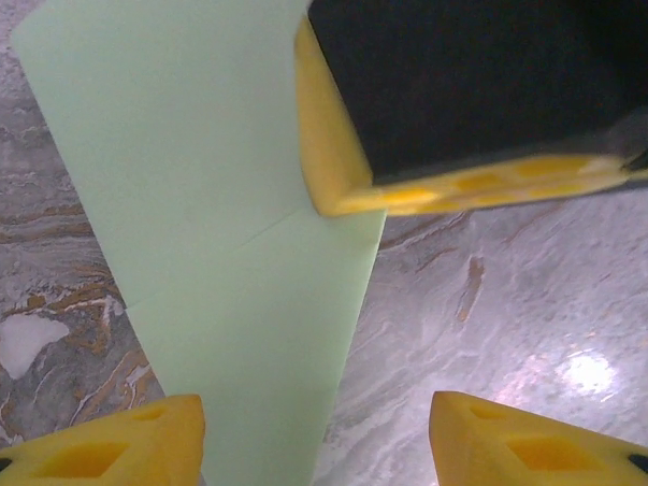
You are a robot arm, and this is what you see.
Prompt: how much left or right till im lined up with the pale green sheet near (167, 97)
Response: 4.9 centimeters to the left

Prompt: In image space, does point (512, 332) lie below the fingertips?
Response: no

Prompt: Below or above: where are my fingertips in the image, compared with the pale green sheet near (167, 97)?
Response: below

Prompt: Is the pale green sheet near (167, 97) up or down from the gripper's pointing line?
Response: up

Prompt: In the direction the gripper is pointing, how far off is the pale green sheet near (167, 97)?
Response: 7.8 centimeters

